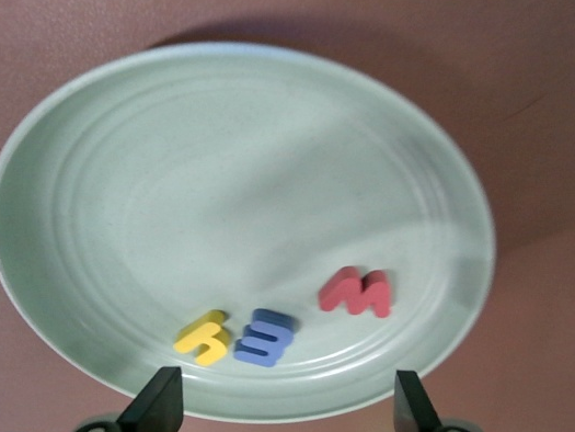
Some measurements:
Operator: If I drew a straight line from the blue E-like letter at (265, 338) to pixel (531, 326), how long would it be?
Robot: 14.4 cm or so.
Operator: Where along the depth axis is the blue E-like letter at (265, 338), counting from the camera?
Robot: 21.6 cm or so.
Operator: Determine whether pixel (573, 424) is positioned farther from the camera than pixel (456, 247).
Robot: Yep.
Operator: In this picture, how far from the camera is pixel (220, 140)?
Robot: I'd say 16.3 cm.
